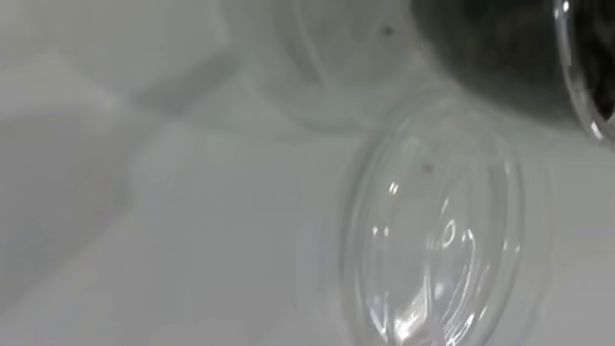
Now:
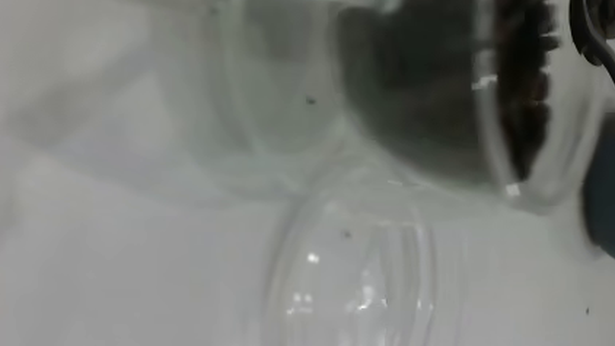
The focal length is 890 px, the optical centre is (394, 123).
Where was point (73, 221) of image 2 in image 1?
[136, 160]
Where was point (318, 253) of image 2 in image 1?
[398, 185]
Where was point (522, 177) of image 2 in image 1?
[604, 113]
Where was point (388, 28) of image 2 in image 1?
out of view
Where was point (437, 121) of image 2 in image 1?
[513, 54]
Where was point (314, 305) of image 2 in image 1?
[391, 239]
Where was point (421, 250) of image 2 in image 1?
[508, 184]
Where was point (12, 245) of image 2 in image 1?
[73, 186]
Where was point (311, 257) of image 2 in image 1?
[391, 188]
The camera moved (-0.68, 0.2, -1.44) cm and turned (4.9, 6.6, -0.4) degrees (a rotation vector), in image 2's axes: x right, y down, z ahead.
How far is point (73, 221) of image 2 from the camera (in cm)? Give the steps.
Match in image 1: (136, 160)
Lens distortion: small
With the camera's turn undone = (136, 160) rotated by (-4.9, -6.6, 0.4) degrees = (18, 238)
Shift in x = 18 - 73 = -55 px
Pixels from centre = 18 - 394 = -376 px
Depth = (focal length * move right - pixels from centre * move ahead) / shift = (890 * (-0.68) - (-376) * (-1.44)) / (-55) = (-605.2 - 541.44) / (-55) = -1146.64 / (-55) = 20.8 cm
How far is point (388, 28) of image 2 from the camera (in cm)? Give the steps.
Match in image 1: out of view, so can't triangulate
Estimated depth: about 20.2 cm
